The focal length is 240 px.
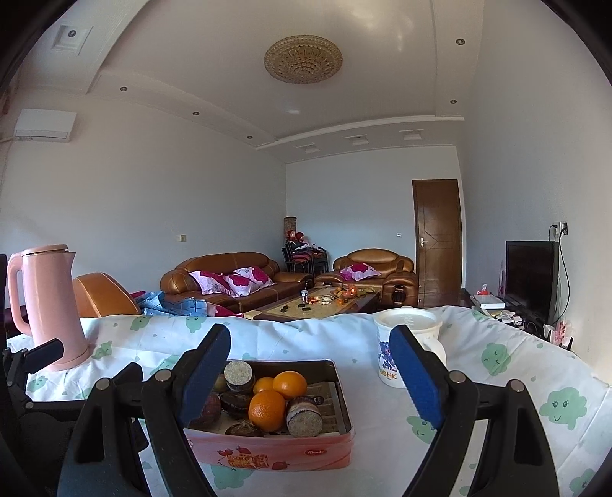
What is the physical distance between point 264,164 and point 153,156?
238.8 centimetres

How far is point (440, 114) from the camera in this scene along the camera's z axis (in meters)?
2.600

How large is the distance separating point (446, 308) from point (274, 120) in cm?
367.0

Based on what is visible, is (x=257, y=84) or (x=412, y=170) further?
(x=412, y=170)

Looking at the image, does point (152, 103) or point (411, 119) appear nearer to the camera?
point (152, 103)

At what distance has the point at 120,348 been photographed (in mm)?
333

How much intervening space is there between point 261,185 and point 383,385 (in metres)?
4.393

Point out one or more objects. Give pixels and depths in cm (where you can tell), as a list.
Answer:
- tin (275,455): 14.9 cm
- white lidded mug (406,321)

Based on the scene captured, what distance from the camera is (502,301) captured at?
1395mm

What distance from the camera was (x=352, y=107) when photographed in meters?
2.804

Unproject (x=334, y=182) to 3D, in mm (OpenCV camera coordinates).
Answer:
(524, -1634, 4543)

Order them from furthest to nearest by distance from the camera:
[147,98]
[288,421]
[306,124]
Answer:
[306,124] > [147,98] > [288,421]

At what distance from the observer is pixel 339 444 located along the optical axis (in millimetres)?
151

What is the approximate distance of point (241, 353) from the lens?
0.373 metres

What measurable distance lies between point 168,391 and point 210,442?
0.144 m

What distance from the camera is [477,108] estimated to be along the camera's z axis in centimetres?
190.7

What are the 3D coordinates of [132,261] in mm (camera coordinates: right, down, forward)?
(-1984, -24, 2101)

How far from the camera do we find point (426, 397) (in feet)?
0.232
